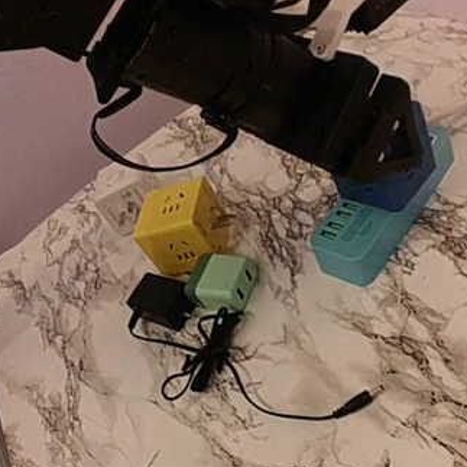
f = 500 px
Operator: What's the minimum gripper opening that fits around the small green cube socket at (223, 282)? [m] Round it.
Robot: 0.05 m
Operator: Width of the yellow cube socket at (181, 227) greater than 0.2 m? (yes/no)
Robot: No
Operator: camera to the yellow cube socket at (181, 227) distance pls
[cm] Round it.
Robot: 39 cm
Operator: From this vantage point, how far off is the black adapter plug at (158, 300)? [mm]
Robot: 396 mm
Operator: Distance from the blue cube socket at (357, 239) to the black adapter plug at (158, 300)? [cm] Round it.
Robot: 17 cm
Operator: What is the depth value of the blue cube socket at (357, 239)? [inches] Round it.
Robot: 14 in
